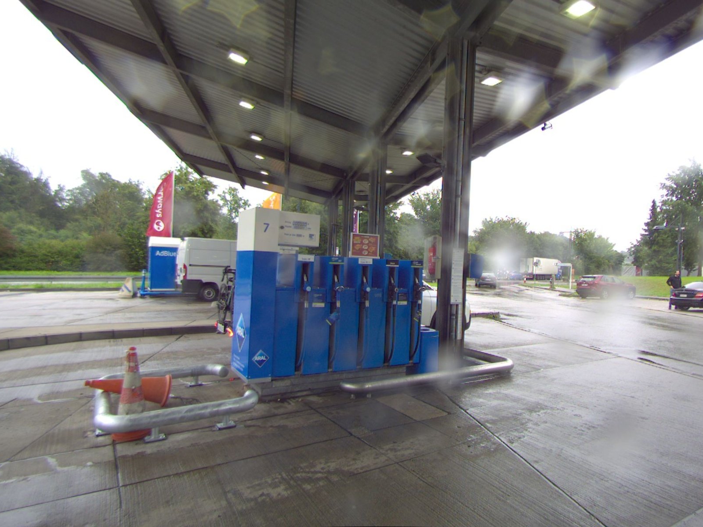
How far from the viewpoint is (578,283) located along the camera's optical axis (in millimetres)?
29569

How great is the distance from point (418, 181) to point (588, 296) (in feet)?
49.4

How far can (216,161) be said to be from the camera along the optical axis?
20834mm

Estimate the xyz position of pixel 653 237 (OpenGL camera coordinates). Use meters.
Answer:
(31.85, 2.67, -43.77)

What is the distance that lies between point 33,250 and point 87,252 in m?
4.06

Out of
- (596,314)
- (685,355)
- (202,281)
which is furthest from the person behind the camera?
(202,281)

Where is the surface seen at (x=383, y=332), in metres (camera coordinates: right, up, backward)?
(0.42, -0.86, -5.57)

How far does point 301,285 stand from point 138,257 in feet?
132

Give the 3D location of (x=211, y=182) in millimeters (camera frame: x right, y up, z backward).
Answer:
(-14173, 7879, -45202)

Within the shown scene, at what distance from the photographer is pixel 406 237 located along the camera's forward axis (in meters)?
60.0

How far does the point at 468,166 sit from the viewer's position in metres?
6.48

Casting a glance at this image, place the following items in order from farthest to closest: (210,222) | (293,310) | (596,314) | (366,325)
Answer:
(210,222), (596,314), (366,325), (293,310)

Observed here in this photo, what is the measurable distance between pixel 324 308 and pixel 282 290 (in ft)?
1.81

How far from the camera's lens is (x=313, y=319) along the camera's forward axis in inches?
198

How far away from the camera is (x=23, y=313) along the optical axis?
1225 centimetres

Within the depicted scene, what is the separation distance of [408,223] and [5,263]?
148ft

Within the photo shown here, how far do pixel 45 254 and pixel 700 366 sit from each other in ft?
147

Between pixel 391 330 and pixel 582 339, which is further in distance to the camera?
pixel 582 339

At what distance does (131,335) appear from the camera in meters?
8.49

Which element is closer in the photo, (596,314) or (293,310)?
(293,310)

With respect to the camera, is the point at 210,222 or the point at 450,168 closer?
the point at 450,168

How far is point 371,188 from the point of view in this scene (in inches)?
477

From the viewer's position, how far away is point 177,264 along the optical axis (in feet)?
59.3
